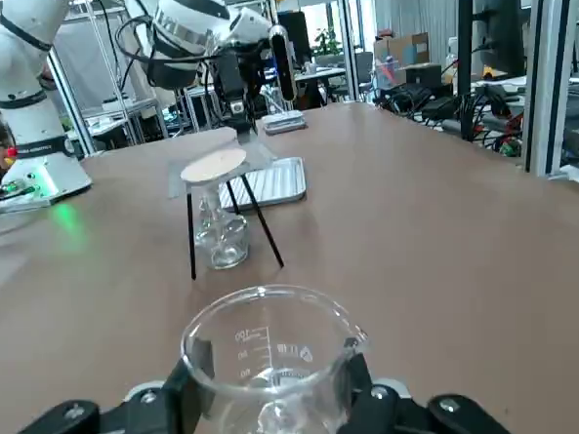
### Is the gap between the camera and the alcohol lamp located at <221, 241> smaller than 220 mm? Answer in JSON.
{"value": false}

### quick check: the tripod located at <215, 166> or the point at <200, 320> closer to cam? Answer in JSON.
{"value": "point at <200, 320>"}

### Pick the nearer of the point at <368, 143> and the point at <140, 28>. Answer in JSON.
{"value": "point at <140, 28>"}

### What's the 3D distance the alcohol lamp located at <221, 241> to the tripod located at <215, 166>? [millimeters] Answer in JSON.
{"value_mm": 98}

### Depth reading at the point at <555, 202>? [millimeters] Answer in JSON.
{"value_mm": 496}

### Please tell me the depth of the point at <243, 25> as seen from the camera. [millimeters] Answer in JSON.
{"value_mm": 555}

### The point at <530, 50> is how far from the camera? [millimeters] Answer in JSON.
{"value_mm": 528}

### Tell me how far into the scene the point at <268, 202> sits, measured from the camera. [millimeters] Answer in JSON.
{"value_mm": 671}

